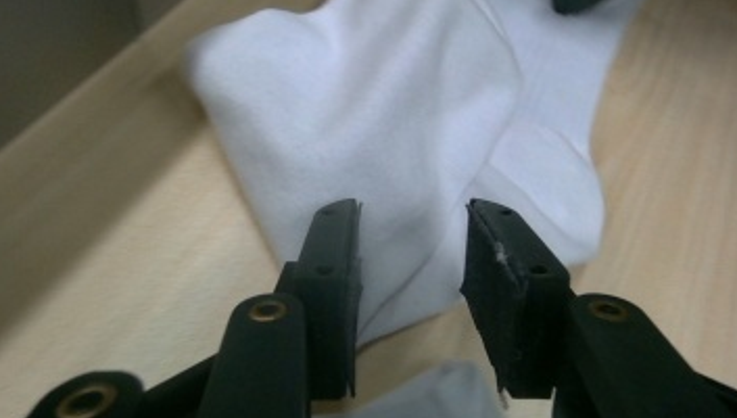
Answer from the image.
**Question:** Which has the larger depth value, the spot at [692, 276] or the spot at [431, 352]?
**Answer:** The spot at [692, 276]

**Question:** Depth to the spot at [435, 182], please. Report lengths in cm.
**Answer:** Roughly 11 centimetres

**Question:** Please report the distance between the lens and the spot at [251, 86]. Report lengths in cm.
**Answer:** Roughly 10 centimetres

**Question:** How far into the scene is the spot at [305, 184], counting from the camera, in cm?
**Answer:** Roughly 10 centimetres

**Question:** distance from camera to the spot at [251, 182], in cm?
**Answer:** Roughly 11 centimetres

